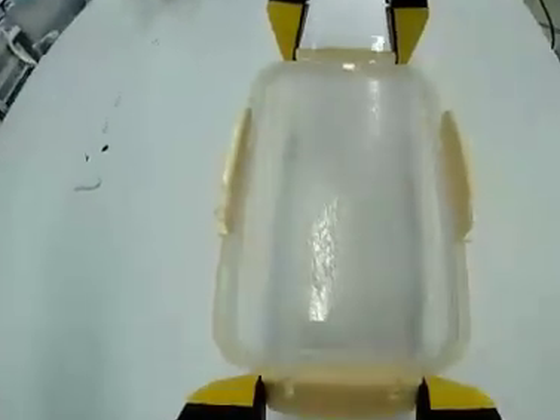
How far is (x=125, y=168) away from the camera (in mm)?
335

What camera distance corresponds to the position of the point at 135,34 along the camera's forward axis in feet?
1.611

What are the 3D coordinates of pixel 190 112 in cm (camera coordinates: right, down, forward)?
(-10.6, -11.2, 34.1)

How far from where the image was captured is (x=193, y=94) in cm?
35.4

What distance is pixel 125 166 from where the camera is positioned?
0.336 metres

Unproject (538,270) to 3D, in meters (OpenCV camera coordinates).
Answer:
(0.205, 0.047, 0.186)

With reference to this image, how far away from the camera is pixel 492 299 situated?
7.48 inches

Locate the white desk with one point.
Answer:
(66, 279)

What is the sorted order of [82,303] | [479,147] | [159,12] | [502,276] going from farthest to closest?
[159,12] → [82,303] → [479,147] → [502,276]

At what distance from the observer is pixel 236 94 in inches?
13.13

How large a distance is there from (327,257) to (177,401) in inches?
7.09

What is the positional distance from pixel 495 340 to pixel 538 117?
9.33 inches

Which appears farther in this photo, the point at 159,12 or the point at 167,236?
the point at 159,12

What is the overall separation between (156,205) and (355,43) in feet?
0.931

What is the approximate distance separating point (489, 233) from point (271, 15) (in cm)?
22.5

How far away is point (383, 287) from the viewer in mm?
178

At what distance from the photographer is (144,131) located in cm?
35.1

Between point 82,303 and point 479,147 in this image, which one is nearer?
point 479,147
